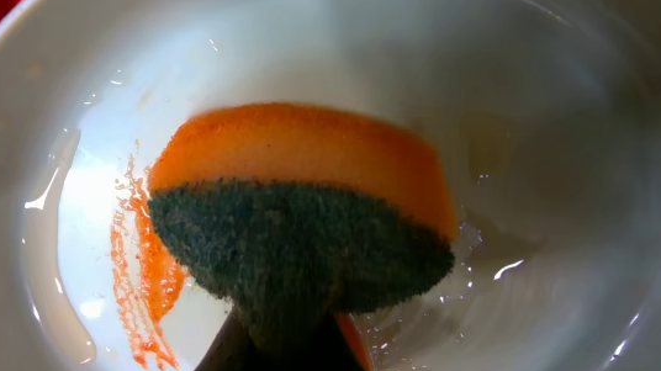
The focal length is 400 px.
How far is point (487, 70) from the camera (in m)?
0.084
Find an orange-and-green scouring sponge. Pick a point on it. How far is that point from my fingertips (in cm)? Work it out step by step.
Where the fingertips would meet: pixel (280, 305), depth ≈ 9.5 cm
Orange-and-green scouring sponge: pixel (301, 203), depth ≈ 7.2 cm
Forward = object depth − fingertip depth = 7.2 − 9.5 = -2.3 cm
Right of the fingertips ≈ 0.4 cm
Down from the fingertips ≈ -2.7 cm
Straight-line distance = √(forward² + right² + down²) = √((-2.3)² + 0.4² + (-2.7)²) = 3.6 cm
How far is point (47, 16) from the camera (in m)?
0.071
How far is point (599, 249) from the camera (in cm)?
10.2
